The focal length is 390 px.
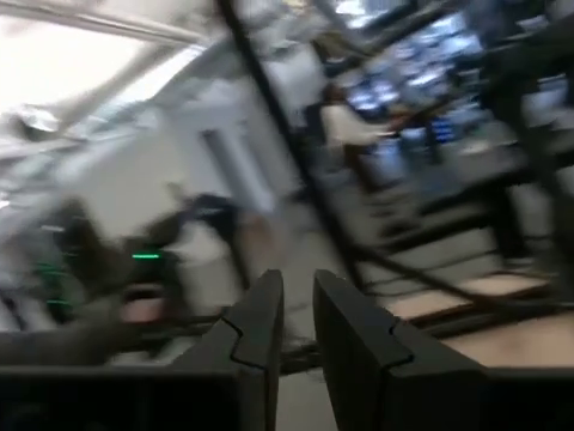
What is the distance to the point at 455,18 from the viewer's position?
3.845 m

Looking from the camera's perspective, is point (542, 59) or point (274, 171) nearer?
point (542, 59)

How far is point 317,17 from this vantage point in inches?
167.48

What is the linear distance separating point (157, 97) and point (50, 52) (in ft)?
5.837

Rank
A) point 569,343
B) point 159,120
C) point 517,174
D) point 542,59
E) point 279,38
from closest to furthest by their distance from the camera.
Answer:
1. point 542,59
2. point 569,343
3. point 517,174
4. point 279,38
5. point 159,120

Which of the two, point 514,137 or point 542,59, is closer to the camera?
point 542,59

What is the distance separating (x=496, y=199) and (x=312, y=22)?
385.6cm

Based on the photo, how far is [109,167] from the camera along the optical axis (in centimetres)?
471.5

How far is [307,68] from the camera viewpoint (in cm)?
441.4

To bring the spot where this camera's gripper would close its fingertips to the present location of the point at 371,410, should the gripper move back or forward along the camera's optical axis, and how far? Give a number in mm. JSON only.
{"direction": "back", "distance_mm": 43}

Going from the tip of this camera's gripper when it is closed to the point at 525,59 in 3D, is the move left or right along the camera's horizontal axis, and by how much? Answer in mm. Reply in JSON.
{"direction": "right", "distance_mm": 282}

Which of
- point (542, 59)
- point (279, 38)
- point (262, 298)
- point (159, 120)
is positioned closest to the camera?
point (262, 298)

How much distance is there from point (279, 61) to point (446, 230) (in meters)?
3.786

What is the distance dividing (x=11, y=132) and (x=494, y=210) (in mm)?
3994

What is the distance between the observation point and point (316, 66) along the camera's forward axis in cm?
440.0

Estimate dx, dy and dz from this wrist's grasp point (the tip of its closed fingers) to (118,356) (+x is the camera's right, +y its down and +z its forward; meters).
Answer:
(-0.282, 0.212, 0.510)

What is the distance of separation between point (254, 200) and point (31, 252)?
276.0 cm

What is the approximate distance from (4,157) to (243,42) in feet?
12.638

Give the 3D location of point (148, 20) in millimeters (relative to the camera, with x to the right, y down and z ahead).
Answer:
(-1203, -1688, 3291)

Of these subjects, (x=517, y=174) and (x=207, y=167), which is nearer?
(x=517, y=174)

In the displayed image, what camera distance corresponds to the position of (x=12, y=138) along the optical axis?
346.9cm

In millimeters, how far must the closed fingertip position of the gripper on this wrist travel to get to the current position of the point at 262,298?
26

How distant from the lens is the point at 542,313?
2.239ft

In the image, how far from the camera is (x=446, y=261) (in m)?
1.134

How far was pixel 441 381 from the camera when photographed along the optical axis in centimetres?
4.7

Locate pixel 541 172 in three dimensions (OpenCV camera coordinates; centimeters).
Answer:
(41.6, -7.0, 65.3)

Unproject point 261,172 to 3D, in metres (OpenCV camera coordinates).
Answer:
(-0.348, -0.557, 5.094)
